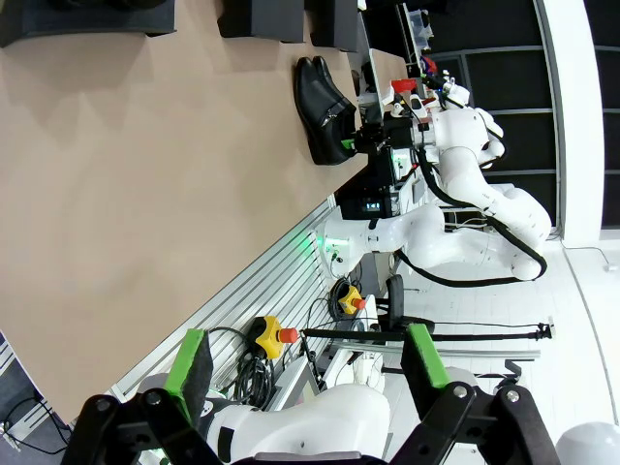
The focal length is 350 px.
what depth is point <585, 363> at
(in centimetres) 242
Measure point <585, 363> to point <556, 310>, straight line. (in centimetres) 84
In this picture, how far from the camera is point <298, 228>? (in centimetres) 105
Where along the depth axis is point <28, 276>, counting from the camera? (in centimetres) 27
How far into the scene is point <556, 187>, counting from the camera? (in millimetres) 4027
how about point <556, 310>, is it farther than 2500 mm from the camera yes
